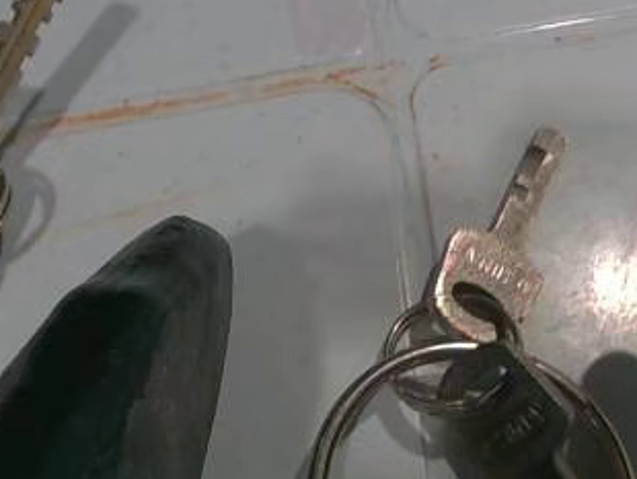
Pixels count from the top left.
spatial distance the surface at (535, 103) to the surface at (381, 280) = 4 centimeters
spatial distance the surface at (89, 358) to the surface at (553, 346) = 7 centimeters
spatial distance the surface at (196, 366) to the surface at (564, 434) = 4 centimeters
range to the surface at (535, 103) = 13 centimeters
